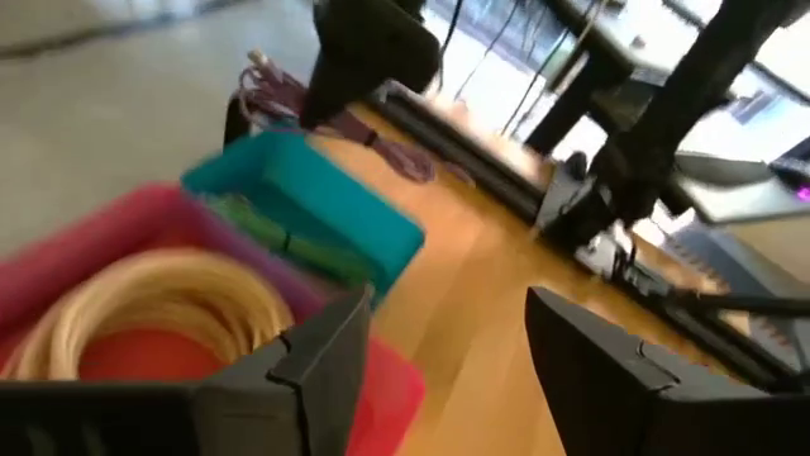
**A person stands in front of the camera, facing it. Which of their hands, left or right, is nearer to the pink bin seen at (x=156, y=219)?**
right

**Where would you grab the pink bin seen at (x=156, y=219), its right or left side, to pull it in toward the middle of the image?**
right

